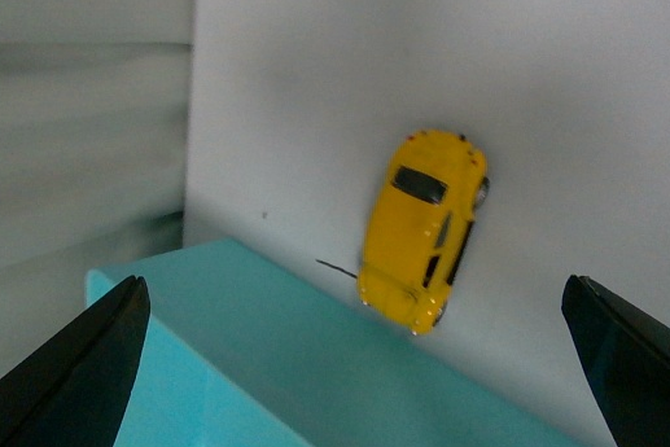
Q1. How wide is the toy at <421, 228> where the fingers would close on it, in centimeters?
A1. My estimate is 4.9 centimeters.

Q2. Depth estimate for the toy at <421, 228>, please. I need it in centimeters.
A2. Roughly 23.7 centimeters.

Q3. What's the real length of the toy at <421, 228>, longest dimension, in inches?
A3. About 4.0 inches.

